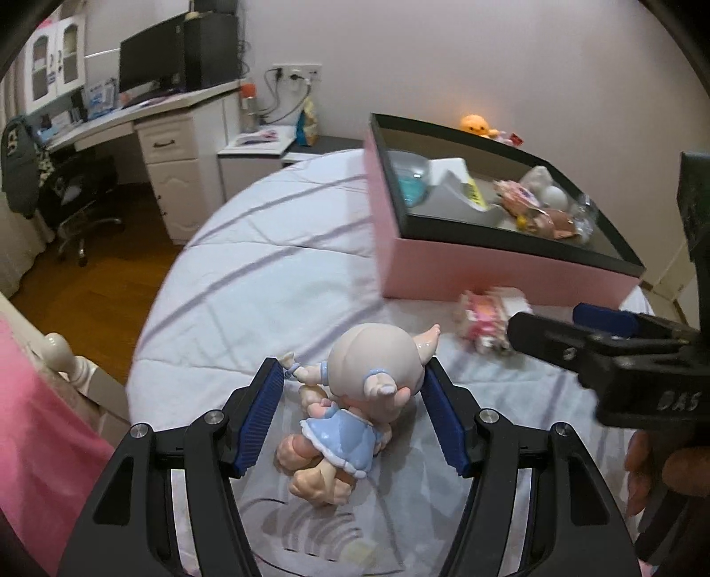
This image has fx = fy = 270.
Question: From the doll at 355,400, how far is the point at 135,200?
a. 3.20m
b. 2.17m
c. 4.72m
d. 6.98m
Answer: b.

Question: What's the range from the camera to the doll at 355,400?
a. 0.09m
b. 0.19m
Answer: a.

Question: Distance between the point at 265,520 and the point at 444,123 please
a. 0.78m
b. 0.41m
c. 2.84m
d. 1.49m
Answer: d.

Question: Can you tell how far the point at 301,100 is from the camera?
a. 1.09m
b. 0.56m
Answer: a.

